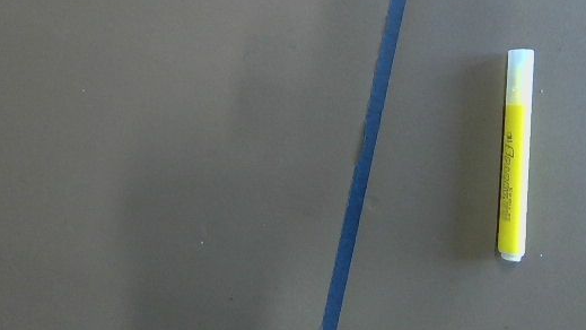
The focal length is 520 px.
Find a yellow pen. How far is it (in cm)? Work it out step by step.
Position in the image: (518, 88)
Endpoints: (510, 260), (520, 49)
Size in pixels = √((520 − 510)² + (260 − 49)²) = 211 px
Real size ≈ 13.3 cm
Depth = focal length × real size ÷ size in pixels = 520 × 13.3 ÷ 211 = 32.8 cm
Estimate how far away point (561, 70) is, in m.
0.344
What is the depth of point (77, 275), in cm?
35.4
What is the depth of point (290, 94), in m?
0.354
